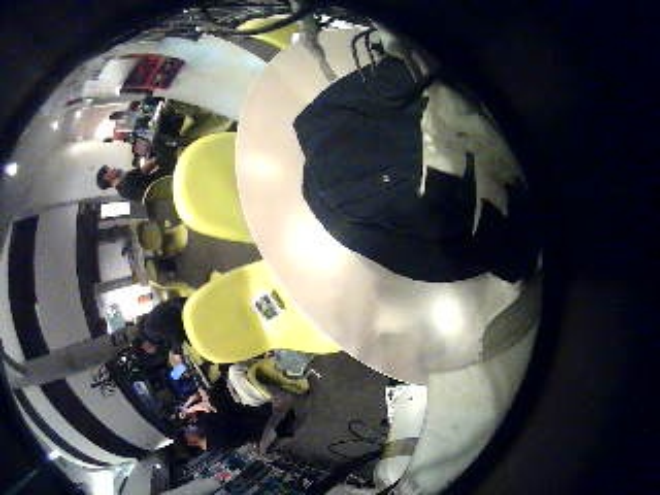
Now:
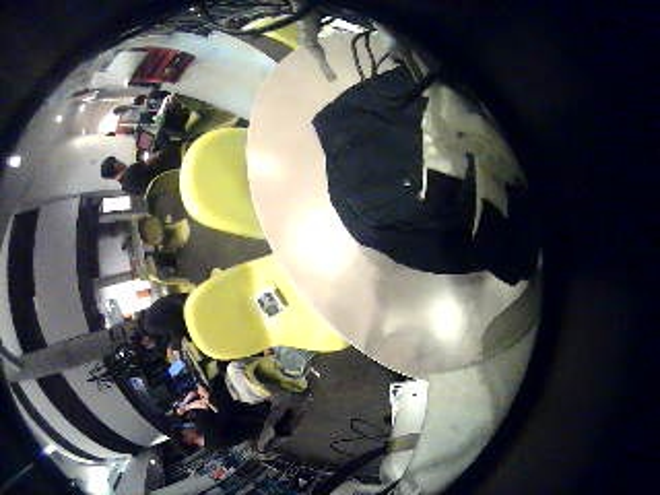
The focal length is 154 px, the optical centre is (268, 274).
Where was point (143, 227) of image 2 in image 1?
[142, 233]
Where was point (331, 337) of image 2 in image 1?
[328, 338]
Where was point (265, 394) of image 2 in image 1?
[265, 396]
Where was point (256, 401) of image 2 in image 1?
[257, 403]
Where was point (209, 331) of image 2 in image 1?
[208, 335]
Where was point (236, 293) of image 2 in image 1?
[234, 297]
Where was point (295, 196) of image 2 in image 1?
[282, 199]
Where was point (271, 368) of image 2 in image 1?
[271, 370]
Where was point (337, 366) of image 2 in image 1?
[336, 367]
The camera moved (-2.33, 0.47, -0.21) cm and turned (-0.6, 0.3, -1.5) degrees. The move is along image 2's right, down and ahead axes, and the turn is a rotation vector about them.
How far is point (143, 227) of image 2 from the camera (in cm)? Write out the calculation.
Match in image 1: (142, 233)
Lens distortion: too large to triangulate
Depth by eye: about 177.8 cm
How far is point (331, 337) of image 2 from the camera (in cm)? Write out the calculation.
Match in image 1: (328, 338)
Lens distortion: small
With the camera's turn undone = (328, 338) rotated by (0.6, -0.3, 1.5) degrees = (325, 338)
Parallax in x = 325 - 331 = -6 px, too small to triangulate
Depth by eye: about 61.2 cm
